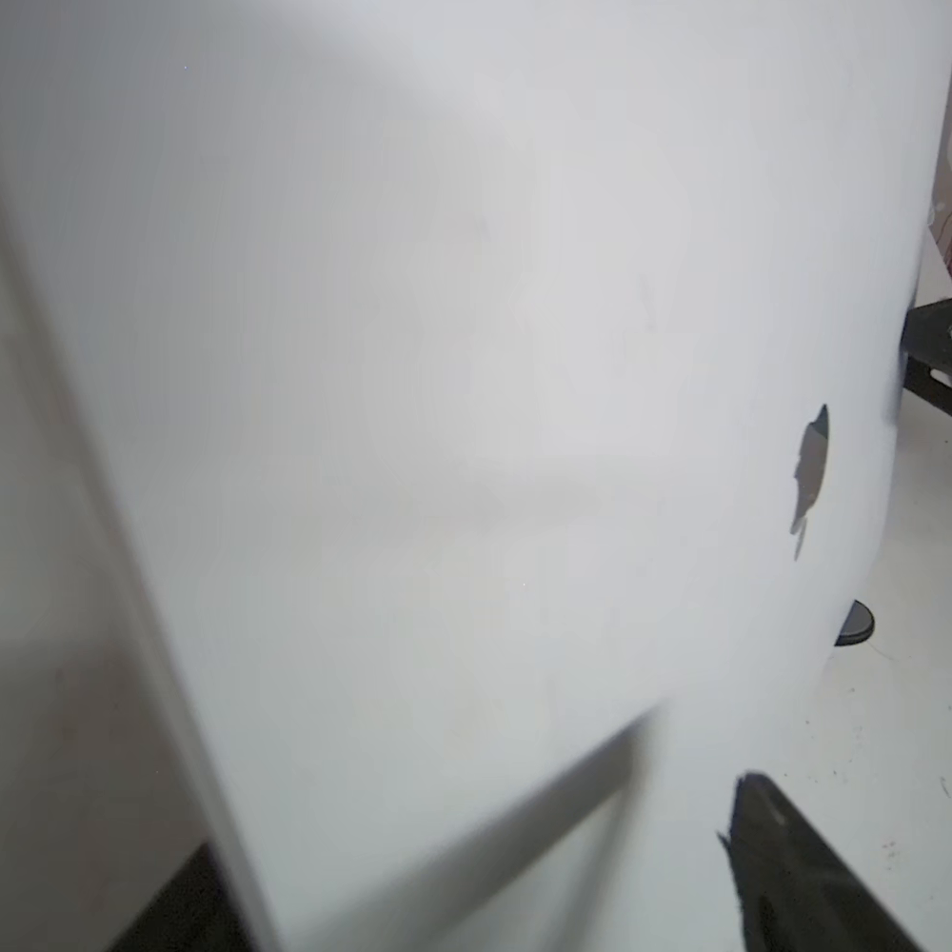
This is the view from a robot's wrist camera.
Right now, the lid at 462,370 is 6.8 cm from the gripper tips.
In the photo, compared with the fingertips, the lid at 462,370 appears higher.
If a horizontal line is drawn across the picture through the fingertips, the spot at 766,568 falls above it.
